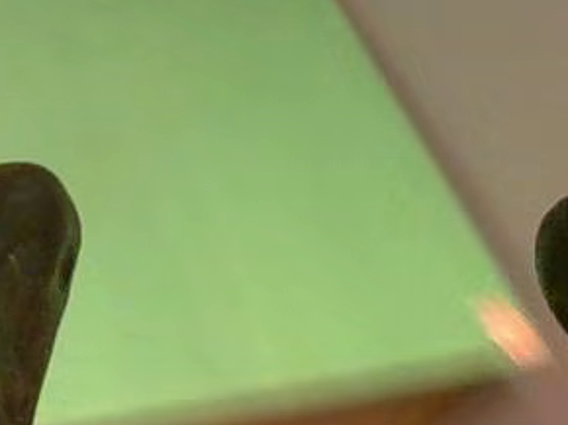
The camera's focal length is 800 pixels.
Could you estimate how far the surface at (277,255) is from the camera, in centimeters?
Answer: 39 cm.
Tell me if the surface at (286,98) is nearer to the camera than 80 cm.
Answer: Yes.
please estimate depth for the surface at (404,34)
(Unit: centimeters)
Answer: 49 cm.
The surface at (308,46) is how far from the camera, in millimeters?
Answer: 524 mm.
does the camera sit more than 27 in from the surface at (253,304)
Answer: No.
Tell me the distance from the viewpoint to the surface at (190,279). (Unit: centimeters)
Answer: 37 cm.
